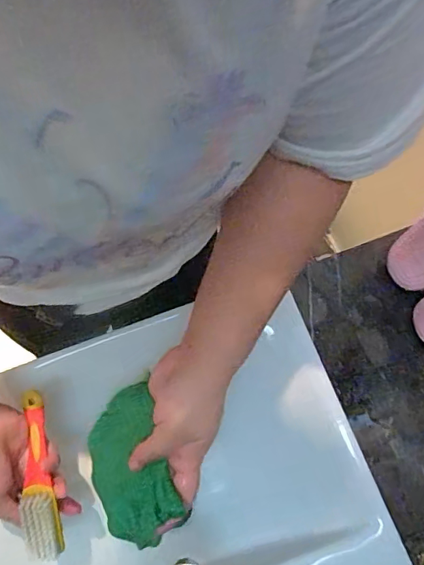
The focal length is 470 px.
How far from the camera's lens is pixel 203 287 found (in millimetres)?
415

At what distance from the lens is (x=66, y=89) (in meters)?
0.216

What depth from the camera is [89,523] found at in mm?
565

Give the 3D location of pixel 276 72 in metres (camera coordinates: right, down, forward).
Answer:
(0.031, -0.103, 0.252)

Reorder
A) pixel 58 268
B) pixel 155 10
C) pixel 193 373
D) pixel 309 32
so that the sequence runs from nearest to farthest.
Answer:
pixel 155 10 < pixel 309 32 < pixel 58 268 < pixel 193 373

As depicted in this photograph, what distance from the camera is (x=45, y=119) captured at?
22.2cm

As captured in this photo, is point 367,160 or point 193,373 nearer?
point 367,160

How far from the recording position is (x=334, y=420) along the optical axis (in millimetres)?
558

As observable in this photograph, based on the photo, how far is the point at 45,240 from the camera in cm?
27.9

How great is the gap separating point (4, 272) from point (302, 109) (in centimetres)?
20.8

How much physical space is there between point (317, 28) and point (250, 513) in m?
0.514

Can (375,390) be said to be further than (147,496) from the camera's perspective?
Yes

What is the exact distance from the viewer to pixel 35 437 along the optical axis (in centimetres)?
46.1

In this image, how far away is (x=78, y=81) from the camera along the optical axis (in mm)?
215

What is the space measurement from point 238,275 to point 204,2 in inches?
8.67

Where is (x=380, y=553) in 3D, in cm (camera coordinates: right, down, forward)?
(18.2, 29.7, 49.5)

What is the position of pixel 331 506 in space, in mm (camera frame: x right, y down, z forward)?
(137, 262, 529)

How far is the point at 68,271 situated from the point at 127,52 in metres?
0.169

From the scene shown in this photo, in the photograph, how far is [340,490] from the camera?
1.743 ft

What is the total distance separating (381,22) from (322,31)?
0.036m

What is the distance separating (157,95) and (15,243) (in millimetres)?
118

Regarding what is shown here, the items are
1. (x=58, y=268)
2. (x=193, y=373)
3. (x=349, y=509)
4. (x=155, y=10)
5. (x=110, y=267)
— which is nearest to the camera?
(x=155, y=10)

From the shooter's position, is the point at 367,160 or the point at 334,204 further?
the point at 334,204
